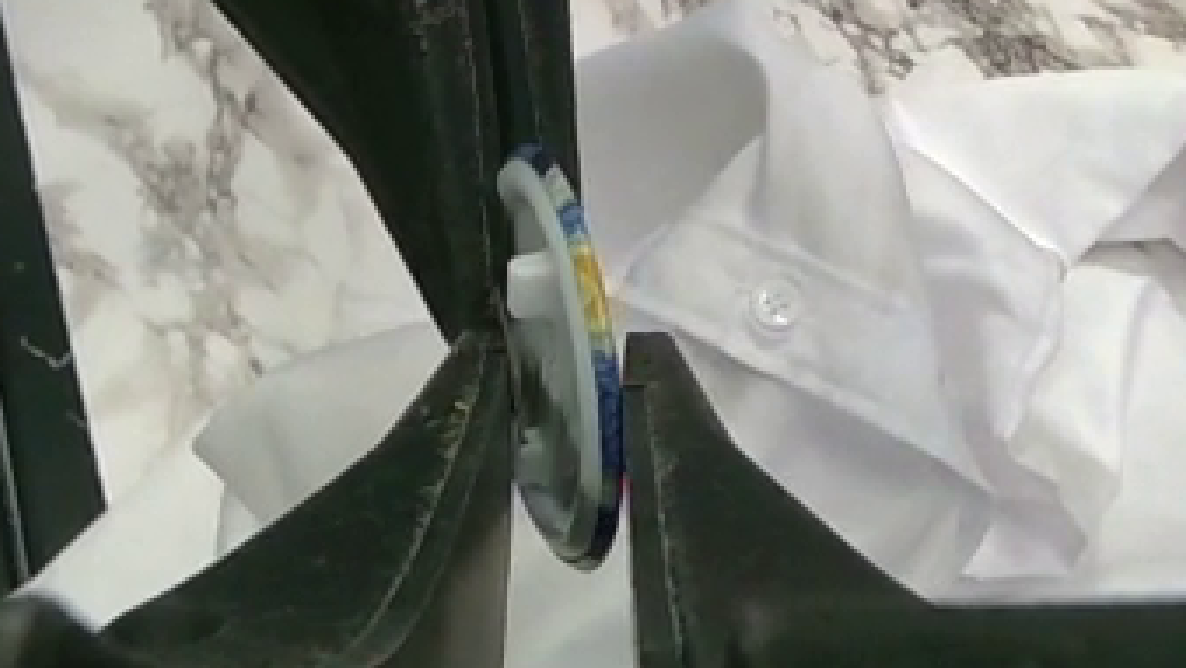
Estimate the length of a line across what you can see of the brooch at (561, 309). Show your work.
Actual size ≈ 4.2 cm
Endpoints: (552, 153), (577, 565)
Size in pixels = sqrt((577 - 552)^2 + (565 - 153)^2) = 413 px
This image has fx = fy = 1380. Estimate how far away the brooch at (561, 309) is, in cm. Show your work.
Distance = focal length * actual size / size in pixels = 1380 * 4.2 / 413 = 14.0 cm
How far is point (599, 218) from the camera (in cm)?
40.9
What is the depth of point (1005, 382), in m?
0.375
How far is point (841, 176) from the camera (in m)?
0.311
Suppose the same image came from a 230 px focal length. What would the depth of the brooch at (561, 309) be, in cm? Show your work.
Distance = focal length * actual size / size in pixels = 230 * 4.2 / 413 = 2.3 cm
